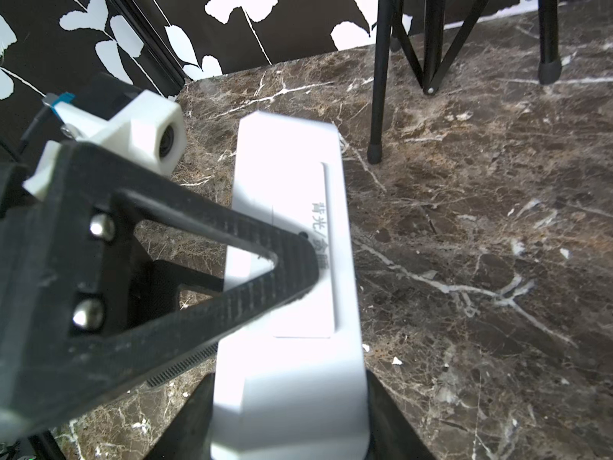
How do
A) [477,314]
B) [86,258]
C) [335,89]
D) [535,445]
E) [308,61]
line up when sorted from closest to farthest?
[86,258] → [535,445] → [477,314] → [335,89] → [308,61]

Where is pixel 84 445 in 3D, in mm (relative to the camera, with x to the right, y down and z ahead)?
(-282, 254, 294)

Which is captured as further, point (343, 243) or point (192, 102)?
point (192, 102)

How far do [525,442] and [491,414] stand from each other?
0.071ft

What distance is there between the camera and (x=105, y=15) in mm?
542

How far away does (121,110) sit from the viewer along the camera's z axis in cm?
11.7

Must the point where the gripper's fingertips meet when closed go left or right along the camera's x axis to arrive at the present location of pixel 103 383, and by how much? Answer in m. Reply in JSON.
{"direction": "left", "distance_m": 0.036}

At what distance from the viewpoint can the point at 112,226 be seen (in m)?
0.066

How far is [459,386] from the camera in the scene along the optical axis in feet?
0.710

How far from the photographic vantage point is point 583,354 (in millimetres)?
205

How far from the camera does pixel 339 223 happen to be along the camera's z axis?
0.331 ft

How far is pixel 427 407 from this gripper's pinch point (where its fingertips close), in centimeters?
18.1

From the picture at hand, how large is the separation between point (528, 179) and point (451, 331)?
163 millimetres

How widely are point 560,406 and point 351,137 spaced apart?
32.4cm

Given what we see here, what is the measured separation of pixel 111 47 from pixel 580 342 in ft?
2.871

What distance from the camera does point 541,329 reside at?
218 mm

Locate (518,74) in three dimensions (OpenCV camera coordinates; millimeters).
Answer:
(251, -173, 337)

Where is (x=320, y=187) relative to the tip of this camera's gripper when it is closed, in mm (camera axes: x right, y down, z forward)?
(13, -68, 10)

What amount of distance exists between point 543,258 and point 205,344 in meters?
0.288

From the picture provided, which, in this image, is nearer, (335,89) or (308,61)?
(335,89)

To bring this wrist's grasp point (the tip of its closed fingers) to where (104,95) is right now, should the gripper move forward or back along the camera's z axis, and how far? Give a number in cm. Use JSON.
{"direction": "forward", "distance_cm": 2.5}

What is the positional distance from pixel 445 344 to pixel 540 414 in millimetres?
66

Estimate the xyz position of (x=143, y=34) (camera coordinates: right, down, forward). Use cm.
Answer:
(-39.9, -44.2, 60.4)

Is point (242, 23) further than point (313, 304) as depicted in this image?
Yes

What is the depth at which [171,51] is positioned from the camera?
0.640 m

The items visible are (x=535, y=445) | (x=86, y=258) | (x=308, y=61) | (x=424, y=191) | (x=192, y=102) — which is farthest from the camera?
(x=192, y=102)

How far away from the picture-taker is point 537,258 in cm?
24.2
